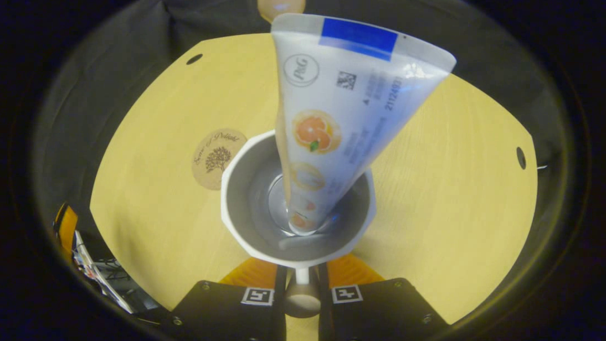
the surface at <203, 242> depth (from camera) - 19.0 cm
the surface at <384, 225> depth (from camera) - 17.8 cm
the surface at <219, 232> depth (from camera) - 19.3 cm
the surface at <444, 202> depth (from camera) - 17.2 cm
the surface at <206, 123> depth (from camera) - 24.5 cm
the surface at <177, 185> depth (from camera) - 21.7 cm
